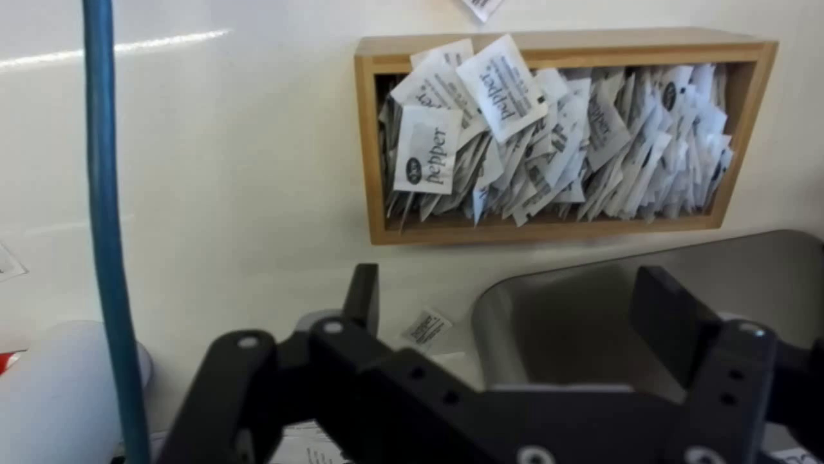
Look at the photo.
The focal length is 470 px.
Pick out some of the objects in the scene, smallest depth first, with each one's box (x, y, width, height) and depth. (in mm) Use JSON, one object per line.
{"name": "white pepper packet", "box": [410, 39, 64, 30], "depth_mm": 191}
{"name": "white pepper packet", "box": [391, 53, 96, 95], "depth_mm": 195}
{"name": "white pepper packet", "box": [456, 35, 92, 109], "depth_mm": 196}
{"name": "white pepper packet", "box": [534, 68, 36, 36], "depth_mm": 205}
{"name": "white pepper packet", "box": [393, 106, 69, 89], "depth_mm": 206}
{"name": "wooden box", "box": [355, 28, 423, 217], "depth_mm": 206}
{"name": "white pepper packet", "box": [660, 66, 34, 47], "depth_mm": 209}
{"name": "white pepper packet", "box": [691, 63, 25, 41], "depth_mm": 210}
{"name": "white pepper packet", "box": [592, 66, 34, 37], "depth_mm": 212}
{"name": "white pepper packet", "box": [587, 83, 45, 88], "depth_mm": 215}
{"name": "white pepper packet", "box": [475, 140, 29, 50], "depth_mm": 216}
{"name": "white pepper packet", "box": [472, 186, 17, 41], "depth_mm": 224}
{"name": "white paper roll", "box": [0, 321, 151, 143], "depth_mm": 261}
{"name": "white pepper packet", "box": [401, 307, 52, 45], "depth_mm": 341}

